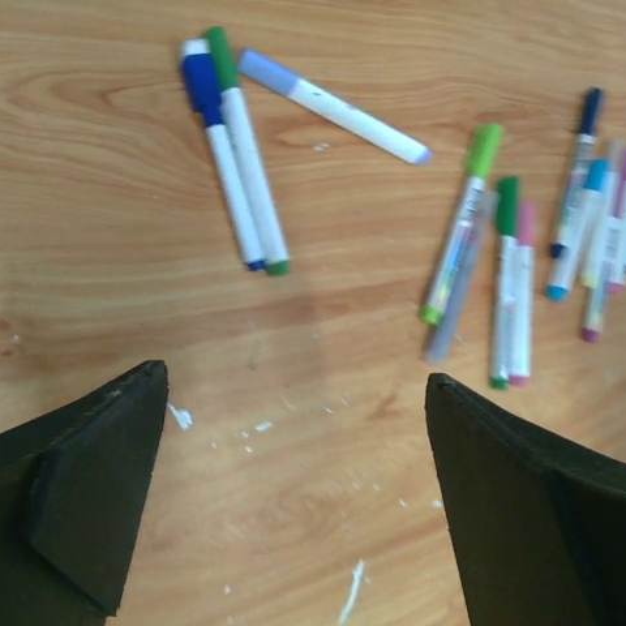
the dark blue cap at 198,65 width estimate: 0.015 meters
the dark blue cap at 198,65 span: 0.039 meters
distance camera to the dark blue cap at 198,65: 0.236 meters
